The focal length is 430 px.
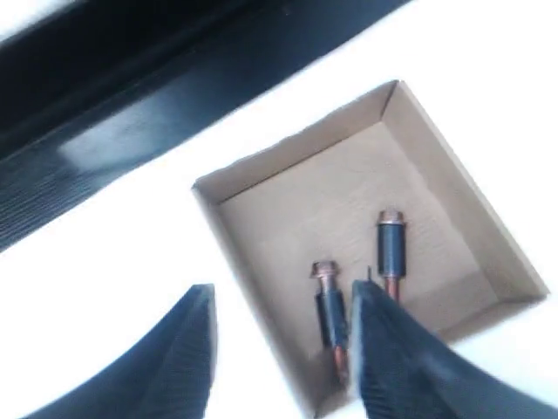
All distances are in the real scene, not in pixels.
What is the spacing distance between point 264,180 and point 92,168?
0.133 m

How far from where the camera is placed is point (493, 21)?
30.0 centimetres

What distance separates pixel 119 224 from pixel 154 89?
0.350ft

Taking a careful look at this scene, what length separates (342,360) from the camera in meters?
0.270

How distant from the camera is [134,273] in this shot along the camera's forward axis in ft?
1.016

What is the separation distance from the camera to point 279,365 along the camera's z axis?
0.887 ft

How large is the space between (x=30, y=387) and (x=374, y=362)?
0.298 metres

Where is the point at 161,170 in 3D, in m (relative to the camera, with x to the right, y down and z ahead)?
(-0.088, -0.015, 0.322)

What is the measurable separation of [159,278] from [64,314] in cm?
7.2

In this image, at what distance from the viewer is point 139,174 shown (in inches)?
12.74

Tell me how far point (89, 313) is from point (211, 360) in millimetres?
237

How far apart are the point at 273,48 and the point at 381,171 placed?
4.95 inches

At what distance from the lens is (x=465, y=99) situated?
11.59 inches

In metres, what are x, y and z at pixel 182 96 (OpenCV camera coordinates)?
(-0.074, -0.072, 0.331)

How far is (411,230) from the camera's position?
28.5cm

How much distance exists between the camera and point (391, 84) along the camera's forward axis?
26.3cm

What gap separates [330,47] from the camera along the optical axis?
326 mm

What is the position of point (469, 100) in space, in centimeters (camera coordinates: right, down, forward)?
(12.9, -6.1, 29.4)
